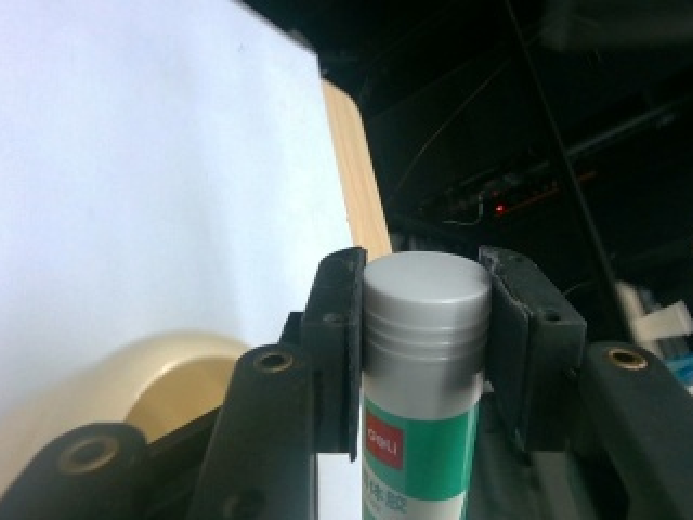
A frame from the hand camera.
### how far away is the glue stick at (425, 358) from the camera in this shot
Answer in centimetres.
The camera is 9 centimetres from the glue stick at (425, 358).

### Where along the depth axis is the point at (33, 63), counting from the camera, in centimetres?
27 centimetres from the camera.

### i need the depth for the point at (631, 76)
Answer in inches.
Maybe 48 inches.

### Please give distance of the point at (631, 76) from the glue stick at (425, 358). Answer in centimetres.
They're about 146 centimetres apart.

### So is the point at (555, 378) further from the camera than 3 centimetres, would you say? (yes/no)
yes

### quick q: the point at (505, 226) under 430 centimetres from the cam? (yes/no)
yes

